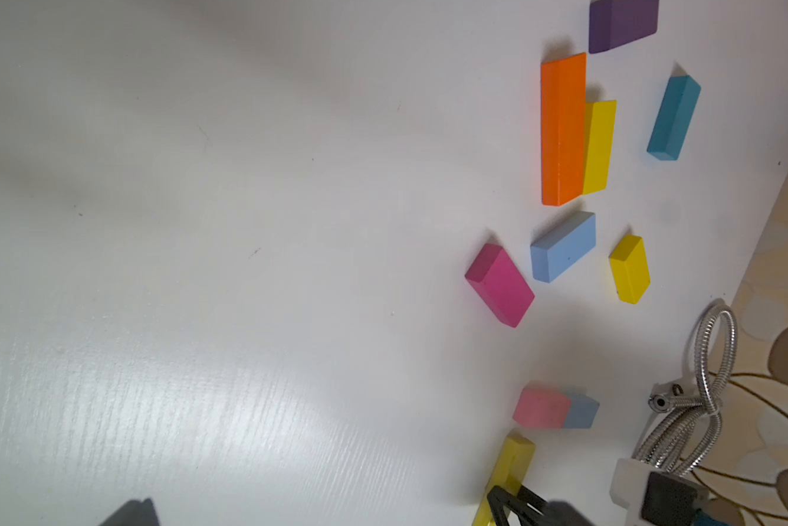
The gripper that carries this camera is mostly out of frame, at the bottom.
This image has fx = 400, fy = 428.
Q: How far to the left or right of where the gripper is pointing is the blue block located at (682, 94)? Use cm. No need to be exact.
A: 28 cm to the right
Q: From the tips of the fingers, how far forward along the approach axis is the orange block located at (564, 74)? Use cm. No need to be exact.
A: Roughly 23 cm
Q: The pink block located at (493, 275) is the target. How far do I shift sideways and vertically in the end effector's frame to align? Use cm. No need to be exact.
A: 10 cm to the right, 2 cm down
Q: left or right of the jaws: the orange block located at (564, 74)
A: Right
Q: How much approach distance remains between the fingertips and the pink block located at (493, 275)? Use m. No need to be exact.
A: Roughly 0.18 m
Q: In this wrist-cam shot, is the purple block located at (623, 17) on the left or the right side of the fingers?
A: Right
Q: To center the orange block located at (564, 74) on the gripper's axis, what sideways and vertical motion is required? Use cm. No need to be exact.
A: 14 cm to the right, 9 cm up
